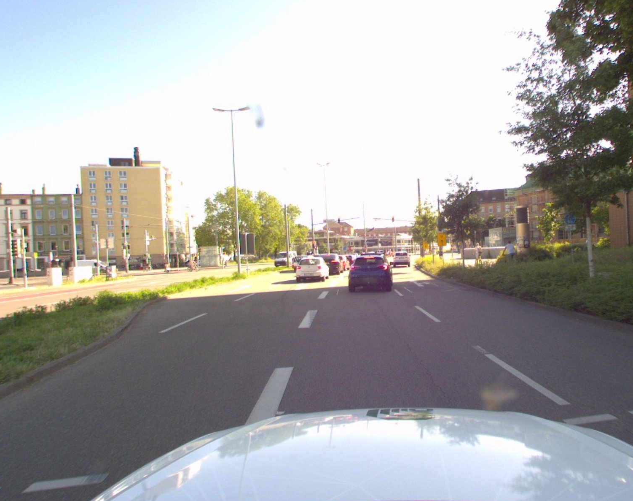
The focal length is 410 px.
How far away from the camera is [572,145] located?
25.9 feet

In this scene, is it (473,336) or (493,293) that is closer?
(473,336)

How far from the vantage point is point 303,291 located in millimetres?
18046

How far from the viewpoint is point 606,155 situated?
8001 mm

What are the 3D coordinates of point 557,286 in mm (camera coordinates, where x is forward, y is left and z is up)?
(9099, -5929, -867)

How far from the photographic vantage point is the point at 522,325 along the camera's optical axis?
25.1 ft

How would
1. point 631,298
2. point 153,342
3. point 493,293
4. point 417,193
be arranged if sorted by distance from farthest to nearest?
point 417,193 → point 493,293 → point 153,342 → point 631,298

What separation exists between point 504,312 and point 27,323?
1202 centimetres

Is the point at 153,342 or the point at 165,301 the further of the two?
the point at 165,301

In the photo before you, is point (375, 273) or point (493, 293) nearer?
point (493, 293)

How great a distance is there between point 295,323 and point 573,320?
6085mm

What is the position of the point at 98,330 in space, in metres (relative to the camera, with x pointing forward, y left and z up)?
(9.36, 4.29, -1.61)

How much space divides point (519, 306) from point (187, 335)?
317 inches

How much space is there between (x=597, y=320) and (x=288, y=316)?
7.12 meters

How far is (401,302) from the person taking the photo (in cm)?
1258

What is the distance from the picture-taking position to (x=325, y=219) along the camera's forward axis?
52.6 m

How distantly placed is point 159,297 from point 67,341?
8646 mm

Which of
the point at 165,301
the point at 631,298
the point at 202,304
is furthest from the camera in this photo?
the point at 165,301

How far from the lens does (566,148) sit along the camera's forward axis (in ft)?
25.6

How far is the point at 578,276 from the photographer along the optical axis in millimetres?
9329

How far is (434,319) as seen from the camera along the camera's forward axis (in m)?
8.93

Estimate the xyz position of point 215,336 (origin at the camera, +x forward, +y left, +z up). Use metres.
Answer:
(8.47, 1.85, -1.65)

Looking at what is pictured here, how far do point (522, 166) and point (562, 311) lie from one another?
3815 mm
